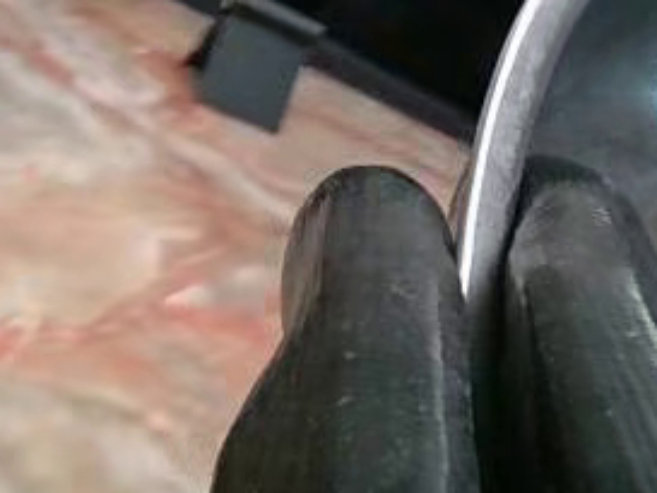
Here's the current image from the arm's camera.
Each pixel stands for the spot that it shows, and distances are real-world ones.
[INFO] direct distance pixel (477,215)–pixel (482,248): 0.004 m
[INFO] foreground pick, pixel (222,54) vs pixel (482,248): pixel (482,248)
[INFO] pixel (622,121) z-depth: 0.164 m
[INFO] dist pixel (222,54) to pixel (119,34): 0.094 m
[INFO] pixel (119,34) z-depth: 0.702 m
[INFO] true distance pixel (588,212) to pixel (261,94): 0.598 m
